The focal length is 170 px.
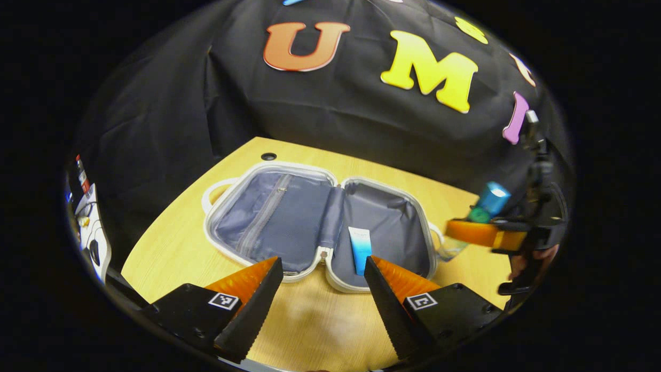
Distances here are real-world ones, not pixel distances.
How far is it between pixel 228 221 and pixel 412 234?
0.374 metres

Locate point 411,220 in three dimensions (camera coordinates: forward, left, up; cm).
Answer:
(36.3, -19.4, -9.3)

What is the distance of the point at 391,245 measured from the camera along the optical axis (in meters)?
0.327

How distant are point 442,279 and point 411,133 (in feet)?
1.696

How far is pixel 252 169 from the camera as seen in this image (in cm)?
34.9

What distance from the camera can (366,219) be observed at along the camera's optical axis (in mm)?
380

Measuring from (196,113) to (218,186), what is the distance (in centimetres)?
46.2

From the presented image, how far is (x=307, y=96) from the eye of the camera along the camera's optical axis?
1.614 feet

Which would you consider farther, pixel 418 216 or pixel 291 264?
pixel 418 216

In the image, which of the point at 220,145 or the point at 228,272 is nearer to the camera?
the point at 228,272

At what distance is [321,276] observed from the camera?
0.252 meters

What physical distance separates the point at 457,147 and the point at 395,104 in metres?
0.307

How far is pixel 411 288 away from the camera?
0.081 m

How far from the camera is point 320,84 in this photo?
0.461 meters

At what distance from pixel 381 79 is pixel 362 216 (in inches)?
18.65

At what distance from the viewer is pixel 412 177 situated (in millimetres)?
609

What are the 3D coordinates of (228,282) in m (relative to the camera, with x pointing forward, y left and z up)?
(0.082, 0.070, -0.074)

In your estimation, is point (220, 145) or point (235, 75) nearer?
point (235, 75)

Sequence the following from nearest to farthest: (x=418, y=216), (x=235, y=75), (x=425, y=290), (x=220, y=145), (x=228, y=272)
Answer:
(x=425, y=290) < (x=228, y=272) < (x=418, y=216) < (x=235, y=75) < (x=220, y=145)

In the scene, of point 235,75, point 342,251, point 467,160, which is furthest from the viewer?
point 467,160

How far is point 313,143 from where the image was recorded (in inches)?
23.97

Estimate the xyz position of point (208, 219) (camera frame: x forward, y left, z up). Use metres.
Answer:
(0.217, 0.197, -0.061)

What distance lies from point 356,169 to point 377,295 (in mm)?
498
